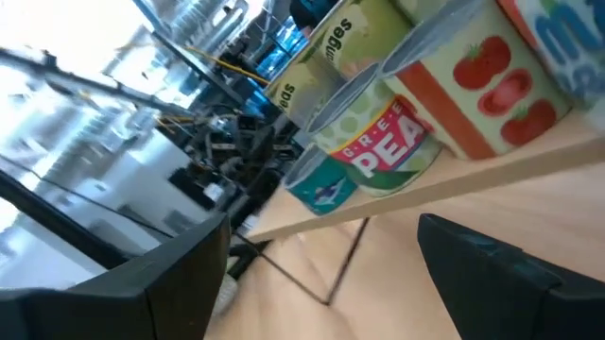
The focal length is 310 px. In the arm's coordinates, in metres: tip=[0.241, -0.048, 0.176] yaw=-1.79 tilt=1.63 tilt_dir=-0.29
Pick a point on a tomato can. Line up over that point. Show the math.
Tomato can: pixel (482, 80)
Where the gripper would land: below the image
Error right in the image ~ 0.077 m
Error up in the image ~ 0.021 m
Image right, in the arm's axes = (cos(yaw), sin(yaw)) = (cos(-1.79), sin(-1.79)) = (-0.217, -0.976)
Image up, in the arm's axes = (-sin(yaw), cos(yaw)) = (0.976, -0.217)
Move = error right * image right + error up * image up = 0.077 * (-0.217, -0.976) + 0.021 * (0.976, -0.217) = (0.004, -0.080) m
Target = tip + move = (0.241, -0.048) + (0.004, -0.080) = (0.245, -0.128) m
Length of the move = sqrt(0.004**2 + (-0.080)**2) = 0.080 m
Lined up already (within 0.02 m)? 0.080 >= 0.02, so no
